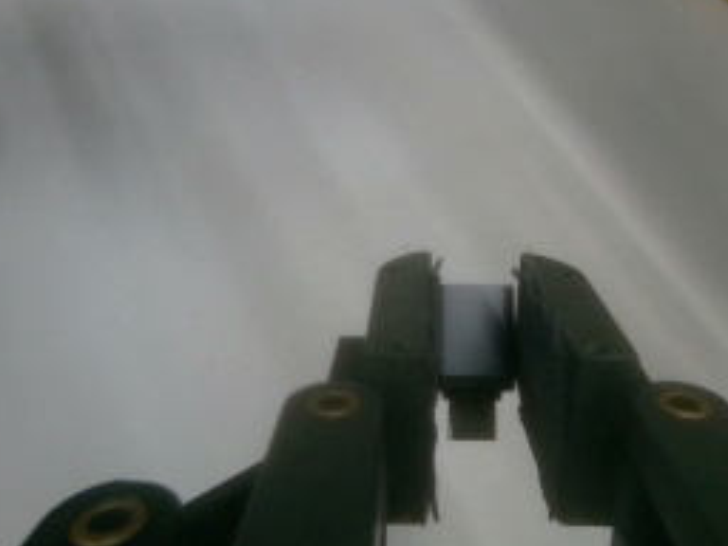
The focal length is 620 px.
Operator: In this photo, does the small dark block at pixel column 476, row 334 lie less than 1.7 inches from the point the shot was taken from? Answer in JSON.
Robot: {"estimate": false}
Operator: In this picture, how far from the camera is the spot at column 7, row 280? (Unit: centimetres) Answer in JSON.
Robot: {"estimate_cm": 20}
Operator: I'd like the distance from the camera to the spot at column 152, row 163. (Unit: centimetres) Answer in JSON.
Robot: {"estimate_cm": 21}
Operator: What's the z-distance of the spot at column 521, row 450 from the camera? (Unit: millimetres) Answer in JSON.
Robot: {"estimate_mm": 162}
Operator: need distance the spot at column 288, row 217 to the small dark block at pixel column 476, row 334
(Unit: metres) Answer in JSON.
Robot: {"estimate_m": 0.12}
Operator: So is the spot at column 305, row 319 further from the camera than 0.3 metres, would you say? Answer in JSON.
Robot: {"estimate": false}
